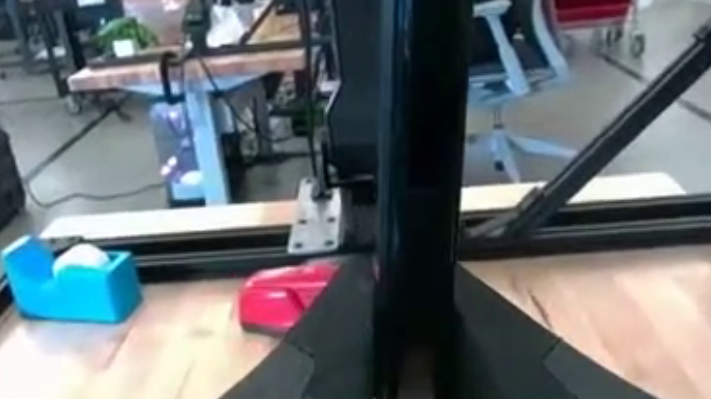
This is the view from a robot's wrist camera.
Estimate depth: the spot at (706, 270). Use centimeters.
59.0 centimeters
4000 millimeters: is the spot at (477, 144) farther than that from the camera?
No
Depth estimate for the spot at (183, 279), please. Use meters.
0.656 meters
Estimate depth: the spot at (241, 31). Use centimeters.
234.3 centimeters
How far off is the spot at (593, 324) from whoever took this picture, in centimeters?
52.9 centimeters
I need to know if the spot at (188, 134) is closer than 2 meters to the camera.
No
